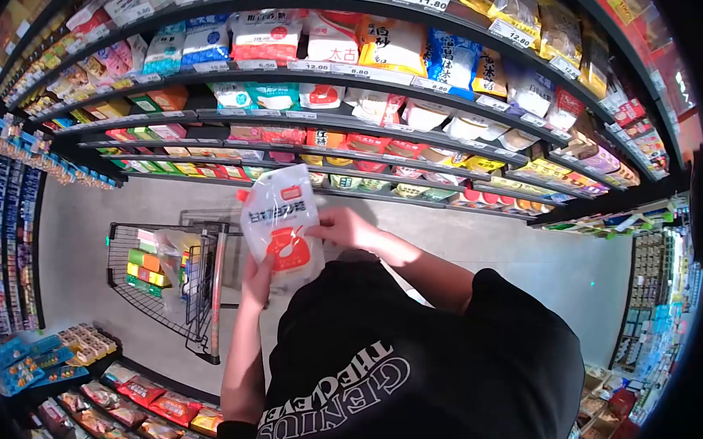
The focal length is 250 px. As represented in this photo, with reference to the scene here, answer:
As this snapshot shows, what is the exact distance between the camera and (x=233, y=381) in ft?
1.166

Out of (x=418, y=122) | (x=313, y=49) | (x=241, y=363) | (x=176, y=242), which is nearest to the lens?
(x=241, y=363)

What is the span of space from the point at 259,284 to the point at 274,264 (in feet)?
0.154

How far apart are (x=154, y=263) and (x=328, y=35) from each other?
116.2 cm

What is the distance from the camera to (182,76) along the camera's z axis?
0.431 metres

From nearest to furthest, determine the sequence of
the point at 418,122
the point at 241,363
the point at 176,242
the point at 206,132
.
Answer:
1. the point at 241,363
2. the point at 418,122
3. the point at 176,242
4. the point at 206,132

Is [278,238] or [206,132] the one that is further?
[206,132]

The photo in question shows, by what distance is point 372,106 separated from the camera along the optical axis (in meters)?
0.648

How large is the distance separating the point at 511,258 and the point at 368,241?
4.712 ft

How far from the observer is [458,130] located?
69.2 cm

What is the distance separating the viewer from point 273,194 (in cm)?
43.7

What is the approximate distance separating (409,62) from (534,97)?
34.6 centimetres

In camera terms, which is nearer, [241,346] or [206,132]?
[241,346]

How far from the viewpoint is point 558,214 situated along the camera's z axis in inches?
53.34

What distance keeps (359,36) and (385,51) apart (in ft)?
0.242

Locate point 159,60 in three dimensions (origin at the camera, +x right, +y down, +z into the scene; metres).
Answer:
(-0.487, -0.407, 0.393)

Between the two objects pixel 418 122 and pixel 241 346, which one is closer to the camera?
pixel 241 346

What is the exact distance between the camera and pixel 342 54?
17.16 inches

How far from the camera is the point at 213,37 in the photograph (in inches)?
15.72

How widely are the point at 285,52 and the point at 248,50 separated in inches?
3.12

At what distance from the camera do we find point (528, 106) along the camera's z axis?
46.6cm

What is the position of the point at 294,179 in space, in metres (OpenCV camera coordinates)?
(-0.105, -0.074, 0.449)

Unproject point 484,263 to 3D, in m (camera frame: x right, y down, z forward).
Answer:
(0.865, 0.289, 1.430)
